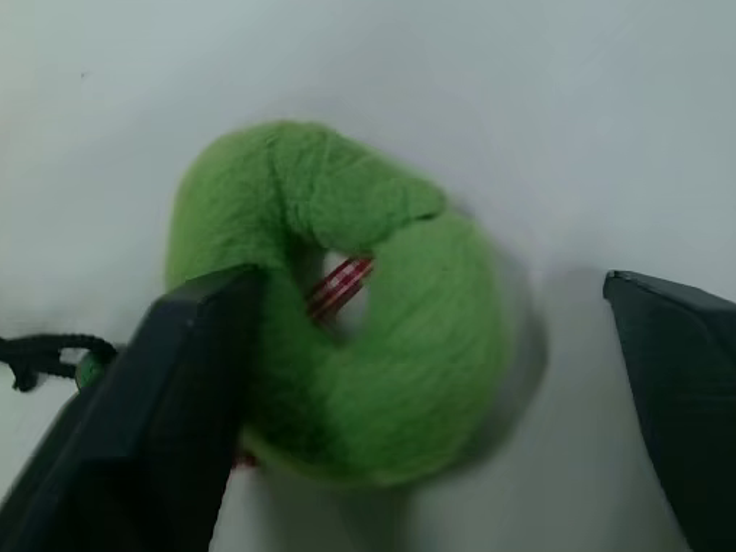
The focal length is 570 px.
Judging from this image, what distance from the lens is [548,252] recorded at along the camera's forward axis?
10.6 cm

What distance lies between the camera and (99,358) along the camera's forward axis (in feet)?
0.363

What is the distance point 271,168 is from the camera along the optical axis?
0.107 meters

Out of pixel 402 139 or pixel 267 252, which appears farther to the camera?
pixel 402 139

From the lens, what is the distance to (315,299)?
0.110 meters

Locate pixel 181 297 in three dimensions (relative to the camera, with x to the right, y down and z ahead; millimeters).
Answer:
(-24, 3, 75)

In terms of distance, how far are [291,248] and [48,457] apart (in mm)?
60

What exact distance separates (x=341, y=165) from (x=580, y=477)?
6.7cm

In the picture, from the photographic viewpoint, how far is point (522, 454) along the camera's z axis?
0.312 ft

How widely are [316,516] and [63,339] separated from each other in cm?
6.2

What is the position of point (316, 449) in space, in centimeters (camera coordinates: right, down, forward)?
(-0.7, 2.5, 8.4)

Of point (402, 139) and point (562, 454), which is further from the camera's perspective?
point (402, 139)

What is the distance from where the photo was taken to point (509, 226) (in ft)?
0.363

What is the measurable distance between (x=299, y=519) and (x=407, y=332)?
3.8 centimetres

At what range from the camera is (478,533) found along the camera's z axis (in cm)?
9.3

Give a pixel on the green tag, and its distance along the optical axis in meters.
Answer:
[339,299], 0.110 meters

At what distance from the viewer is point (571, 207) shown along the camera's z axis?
11.1cm
